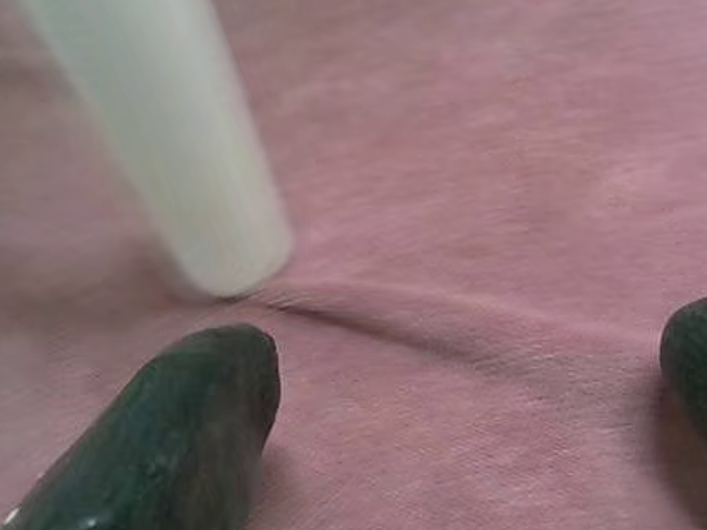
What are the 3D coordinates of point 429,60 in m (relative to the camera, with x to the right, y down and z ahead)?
(0.022, -0.058, 0.192)

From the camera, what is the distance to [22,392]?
0.15 meters

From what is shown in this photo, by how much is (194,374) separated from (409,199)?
8.5cm

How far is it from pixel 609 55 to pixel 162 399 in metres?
0.15

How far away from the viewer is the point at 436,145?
0.540ft

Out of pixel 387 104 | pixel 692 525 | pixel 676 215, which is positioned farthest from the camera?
pixel 387 104

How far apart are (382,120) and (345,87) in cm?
2.1

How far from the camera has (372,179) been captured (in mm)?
160

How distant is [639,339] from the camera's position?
0.12 metres

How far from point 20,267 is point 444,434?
0.12 m

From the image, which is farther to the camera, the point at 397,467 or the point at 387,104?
the point at 387,104

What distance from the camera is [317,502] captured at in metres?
0.11

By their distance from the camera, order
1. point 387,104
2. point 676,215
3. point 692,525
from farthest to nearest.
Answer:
point 387,104 > point 676,215 > point 692,525

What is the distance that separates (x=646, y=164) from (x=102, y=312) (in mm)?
125

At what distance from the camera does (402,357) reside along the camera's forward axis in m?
0.13

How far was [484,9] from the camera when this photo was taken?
20.6 centimetres

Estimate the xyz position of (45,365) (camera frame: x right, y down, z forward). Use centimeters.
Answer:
(-6.5, 2.2, 15.0)

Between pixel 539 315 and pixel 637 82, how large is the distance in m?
0.08

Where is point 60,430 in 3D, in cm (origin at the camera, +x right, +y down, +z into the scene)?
(-5.6, 3.2, 13.6)

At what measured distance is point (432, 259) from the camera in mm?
138

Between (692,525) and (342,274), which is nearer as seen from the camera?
(692,525)

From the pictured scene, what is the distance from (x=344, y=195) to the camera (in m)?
0.16
